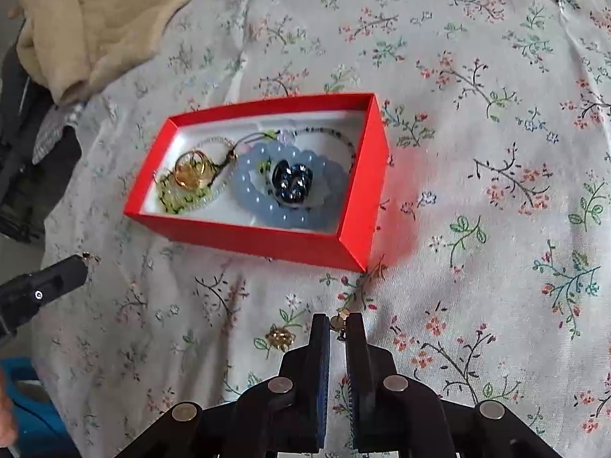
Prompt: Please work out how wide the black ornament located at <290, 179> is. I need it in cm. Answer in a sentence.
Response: The black ornament located at <290, 179> measures 2.3 cm across.

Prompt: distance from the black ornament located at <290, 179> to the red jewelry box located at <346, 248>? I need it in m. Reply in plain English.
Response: Straight-line distance, the black ornament located at <290, 179> to the red jewelry box located at <346, 248>: 0.055 m.

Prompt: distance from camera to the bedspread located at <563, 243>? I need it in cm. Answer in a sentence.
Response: The distance between the lens and the bedspread located at <563, 243> is 14.9 cm.

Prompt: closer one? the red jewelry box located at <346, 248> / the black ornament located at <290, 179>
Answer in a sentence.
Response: In the comparison between the red jewelry box located at <346, 248> and the black ornament located at <290, 179>, the closer to the camera is the red jewelry box.

